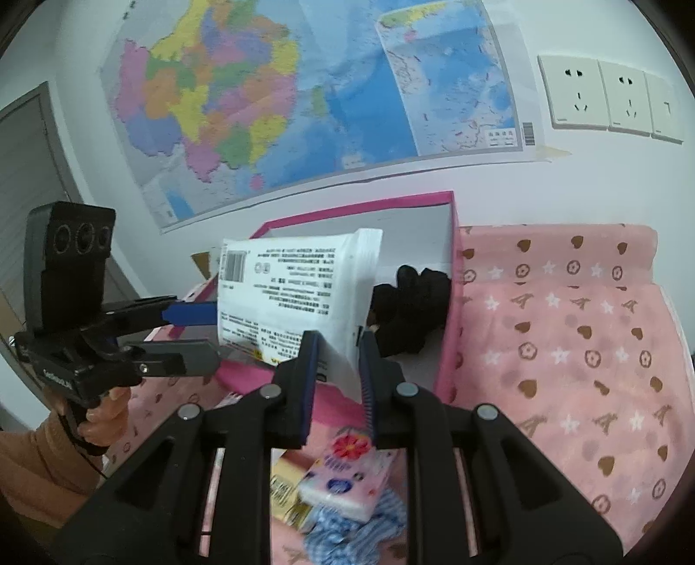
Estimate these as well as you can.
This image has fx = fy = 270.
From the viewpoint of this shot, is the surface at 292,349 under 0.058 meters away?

No

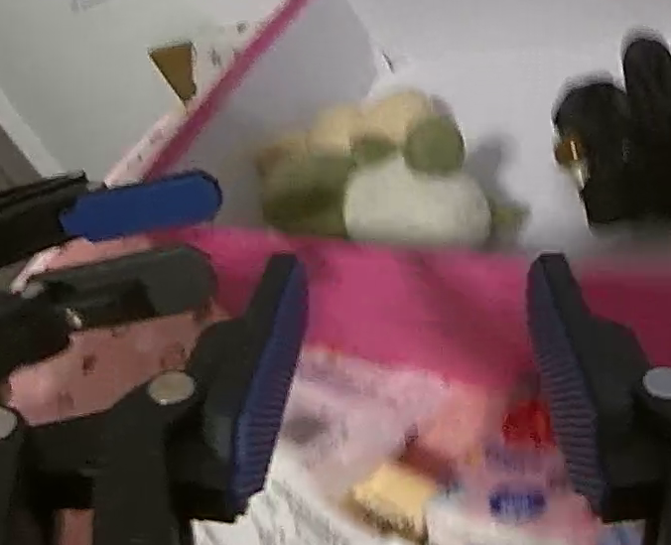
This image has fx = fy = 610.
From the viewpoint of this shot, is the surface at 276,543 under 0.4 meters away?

Yes

